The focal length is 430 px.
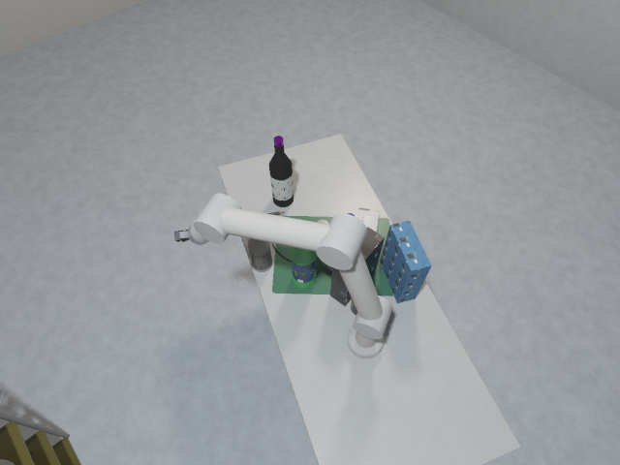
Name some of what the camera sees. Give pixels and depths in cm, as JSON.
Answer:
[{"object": "bottle", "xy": [303, 266], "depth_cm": 126.1}, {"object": "box", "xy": [404, 262], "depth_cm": 120.4}]

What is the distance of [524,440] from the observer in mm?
1870

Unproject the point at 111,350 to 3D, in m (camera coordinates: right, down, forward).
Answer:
(-0.954, 0.567, 2.081)

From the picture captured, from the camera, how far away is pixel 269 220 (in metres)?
0.927

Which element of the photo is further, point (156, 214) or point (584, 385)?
point (156, 214)

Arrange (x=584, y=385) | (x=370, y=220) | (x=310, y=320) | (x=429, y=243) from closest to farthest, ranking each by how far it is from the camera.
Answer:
1. (x=310, y=320)
2. (x=370, y=220)
3. (x=584, y=385)
4. (x=429, y=243)

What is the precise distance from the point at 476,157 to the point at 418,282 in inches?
70.88

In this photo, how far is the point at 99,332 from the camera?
212.8 cm

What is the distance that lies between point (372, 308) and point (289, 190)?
60.0cm

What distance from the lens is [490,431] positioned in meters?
1.154

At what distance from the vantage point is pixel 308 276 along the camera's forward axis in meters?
1.319

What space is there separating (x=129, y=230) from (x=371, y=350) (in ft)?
5.738

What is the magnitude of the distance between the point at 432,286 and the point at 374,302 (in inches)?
52.62

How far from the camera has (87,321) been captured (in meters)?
2.160

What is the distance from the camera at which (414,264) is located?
117.8cm

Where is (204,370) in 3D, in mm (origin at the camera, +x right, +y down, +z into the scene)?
(-494, 649, 2029)

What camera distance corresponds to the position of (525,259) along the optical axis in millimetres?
2359

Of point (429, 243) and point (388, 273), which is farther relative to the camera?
point (429, 243)
